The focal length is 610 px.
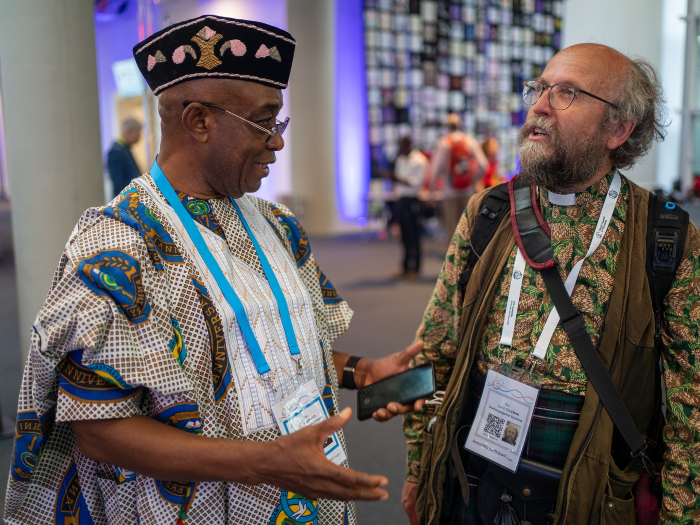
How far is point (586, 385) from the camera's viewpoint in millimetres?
1445

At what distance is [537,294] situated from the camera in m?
1.54

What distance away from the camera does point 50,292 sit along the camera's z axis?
1.11 m

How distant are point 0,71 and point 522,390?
10.1 ft

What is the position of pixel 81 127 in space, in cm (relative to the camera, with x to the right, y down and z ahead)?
(-144, -73, 330)

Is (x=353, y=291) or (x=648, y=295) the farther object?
(x=353, y=291)

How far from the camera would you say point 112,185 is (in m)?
6.96

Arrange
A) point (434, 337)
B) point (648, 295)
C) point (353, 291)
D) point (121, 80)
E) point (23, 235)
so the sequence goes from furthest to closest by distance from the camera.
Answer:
point (121, 80) > point (353, 291) > point (23, 235) > point (434, 337) > point (648, 295)

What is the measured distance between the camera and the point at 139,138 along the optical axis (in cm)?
673

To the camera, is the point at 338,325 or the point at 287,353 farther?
the point at 338,325

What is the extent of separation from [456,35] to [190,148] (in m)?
13.6

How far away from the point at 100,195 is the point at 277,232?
2.36 metres

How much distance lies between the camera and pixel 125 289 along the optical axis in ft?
3.46

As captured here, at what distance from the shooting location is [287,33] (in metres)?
1.32

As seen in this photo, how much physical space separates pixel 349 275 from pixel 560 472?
658 cm

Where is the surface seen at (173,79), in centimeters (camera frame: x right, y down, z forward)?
(-36, -37, 123)

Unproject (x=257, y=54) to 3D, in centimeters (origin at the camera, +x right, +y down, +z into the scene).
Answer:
(-19, -42, 124)

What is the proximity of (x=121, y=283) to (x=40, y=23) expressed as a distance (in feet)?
8.76

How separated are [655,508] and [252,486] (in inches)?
39.0

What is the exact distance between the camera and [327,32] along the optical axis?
1134 centimetres

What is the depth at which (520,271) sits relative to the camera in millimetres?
1560

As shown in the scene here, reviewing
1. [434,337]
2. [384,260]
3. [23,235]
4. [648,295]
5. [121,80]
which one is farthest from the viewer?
[121,80]
